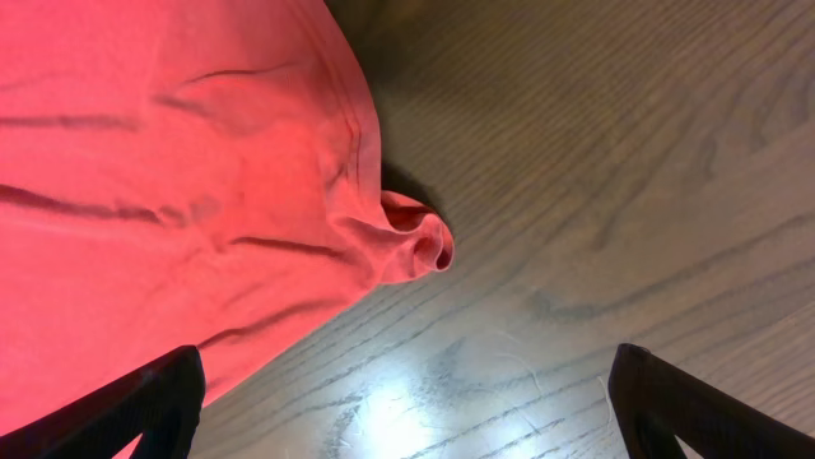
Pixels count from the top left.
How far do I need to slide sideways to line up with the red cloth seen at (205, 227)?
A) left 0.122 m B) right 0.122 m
A
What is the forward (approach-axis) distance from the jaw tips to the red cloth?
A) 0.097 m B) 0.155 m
B
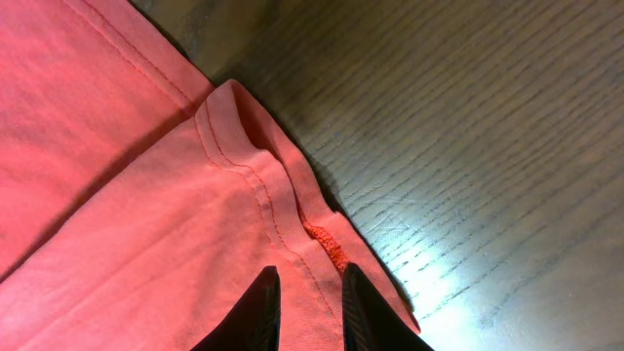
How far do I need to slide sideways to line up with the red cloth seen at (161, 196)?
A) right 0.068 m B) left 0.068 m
B
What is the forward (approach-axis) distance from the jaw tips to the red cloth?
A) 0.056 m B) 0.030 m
A
